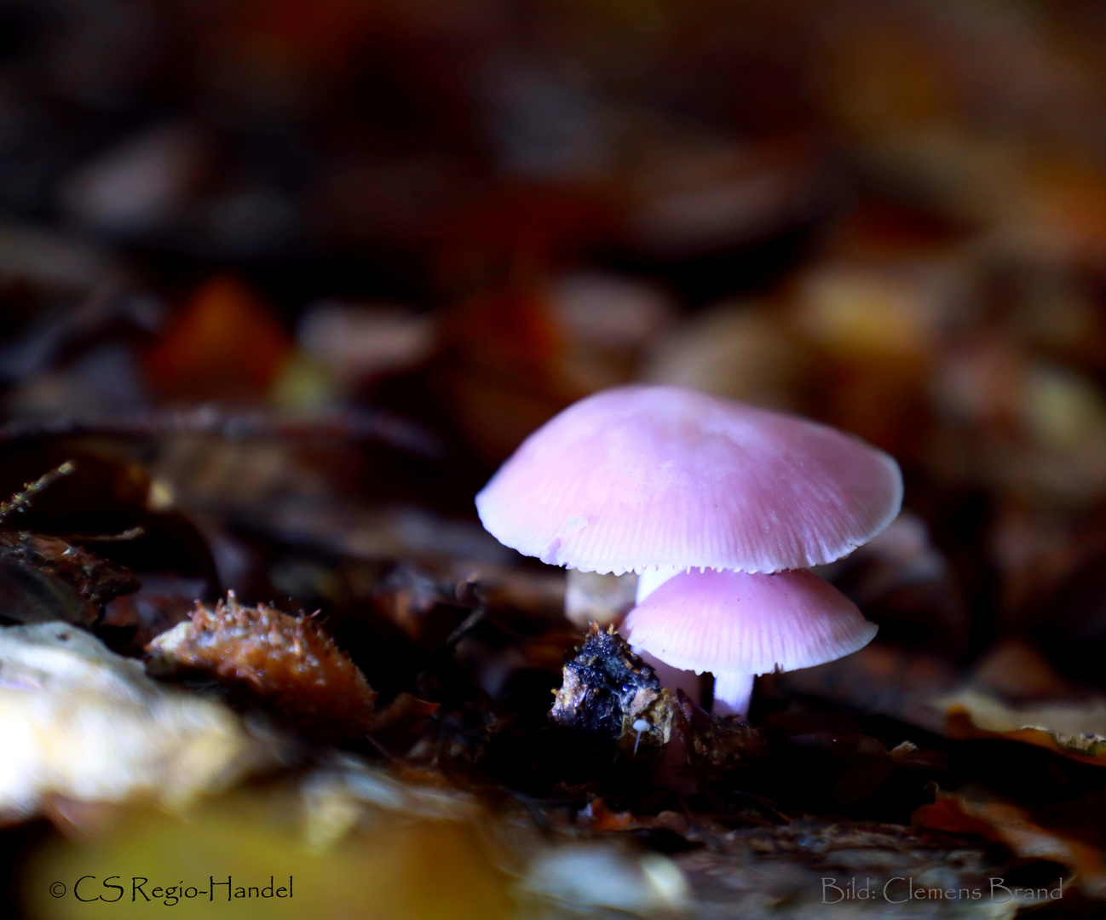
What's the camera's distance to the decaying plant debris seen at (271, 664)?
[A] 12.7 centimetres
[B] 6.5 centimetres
A
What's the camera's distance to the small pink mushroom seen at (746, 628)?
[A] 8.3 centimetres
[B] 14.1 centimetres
B
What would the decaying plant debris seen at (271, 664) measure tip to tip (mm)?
22 millimetres
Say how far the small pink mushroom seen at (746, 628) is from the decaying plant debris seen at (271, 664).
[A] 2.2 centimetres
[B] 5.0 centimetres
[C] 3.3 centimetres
B
